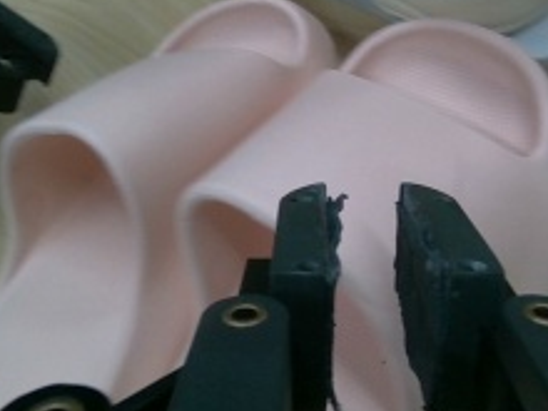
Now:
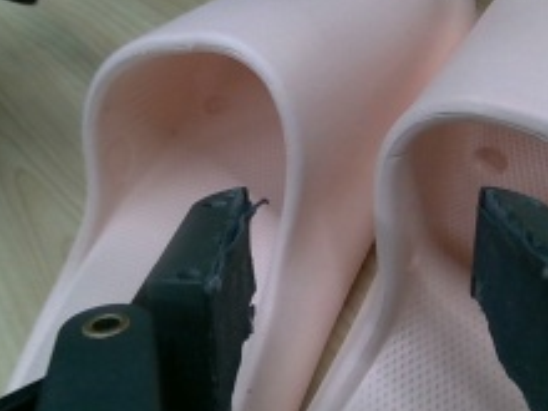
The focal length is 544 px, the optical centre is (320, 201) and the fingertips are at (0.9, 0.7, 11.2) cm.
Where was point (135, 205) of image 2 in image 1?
[53, 240]
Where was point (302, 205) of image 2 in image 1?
[148, 251]
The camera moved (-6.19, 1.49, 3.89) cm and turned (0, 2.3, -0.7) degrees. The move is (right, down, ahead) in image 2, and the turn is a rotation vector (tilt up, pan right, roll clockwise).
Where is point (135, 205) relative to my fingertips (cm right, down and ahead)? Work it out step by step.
In image 1: (53, 240)
Lens distortion: small
With the camera's turn undone = (53, 240) rotated by (0, -2.3, 0.7) degrees = (25, 237)
Disparity in x = 25 - 135 = -110 px
Pixels from centre = 25 - 320 = -295 px
Depth = (focal length * move right - pixels from centre * move ahead) / disparity = (544 * (-6.19) - (-295) * 3.89) / (-110) = (-3367.36 - (-1147.55)) / (-110) = -2219.81 / (-110) = 20.2 cm
Right of the camera = (x - centre x) * depth / focal length = (135 - 320) * 20.2 / 544 = -6.9 cm
Down from the camera = (y - centre y) * depth / focal length = (205 - 201) * 20.2 / 544 = 0.1 cm
From the fingertips = (right, down, depth) - fingertips = (-6.9, 0.1, 20.2) - (0.9, 0.7, 11.2) = (-7.8, -0.6, 9.0) cm
Would closing now pinch that exact spot? no
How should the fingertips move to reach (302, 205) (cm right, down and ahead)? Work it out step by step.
In image 1: (148, 251)
Lens distortion: small
With the camera's turn undone = (148, 251) rotated by (0, -2.3, 0.7) degrees = (123, 249)
Disparity in x = 123 - 302 = -179 px
Pixels from centre = 123 - 320 = -197 px
Depth = (focal length * move right - pixels from centre * move ahead) / disparity = (544 * (-6.19) - (-197) * 3.89) / (-179) = (-3367.36 - (-766.33)) / (-179) = -2601.03 / (-179) = 14.5 cm
Right of the camera = (x - centre x) * depth / focal length = (302 - 320) * 14.5 / 544 = -0.5 cm
Down from the camera = (y - centre y) * depth / focal length = (205 - 201) * 14.5 / 544 = 0.1 cm
From the fingertips = (right, down, depth) - fingertips = (-0.5, 0.1, 14.5) - (0.9, 0.7, 11.2) = (-1.4, -0.6, 3.3) cm
Would closing now pinch that exact spot? no
